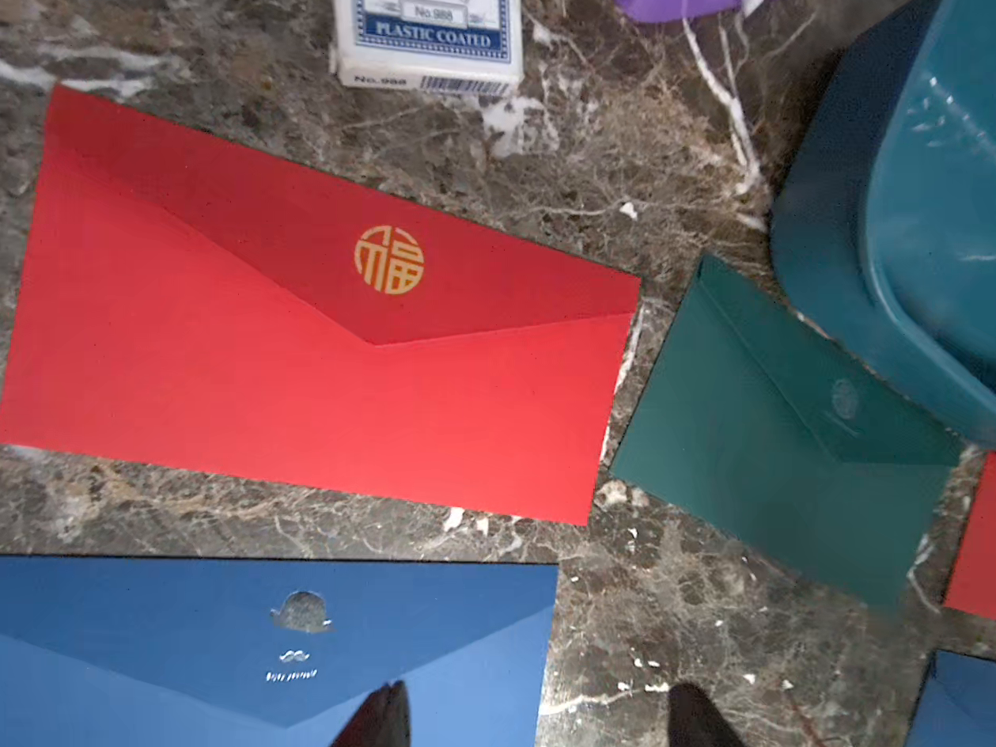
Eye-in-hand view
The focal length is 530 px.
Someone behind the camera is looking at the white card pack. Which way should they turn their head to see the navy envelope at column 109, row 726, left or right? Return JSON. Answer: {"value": "left"}
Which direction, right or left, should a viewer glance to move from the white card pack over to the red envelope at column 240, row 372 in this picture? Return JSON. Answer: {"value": "left"}
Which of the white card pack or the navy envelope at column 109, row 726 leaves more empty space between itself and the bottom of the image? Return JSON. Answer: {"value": "the white card pack"}
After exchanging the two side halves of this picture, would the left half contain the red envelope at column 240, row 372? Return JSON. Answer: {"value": "no"}
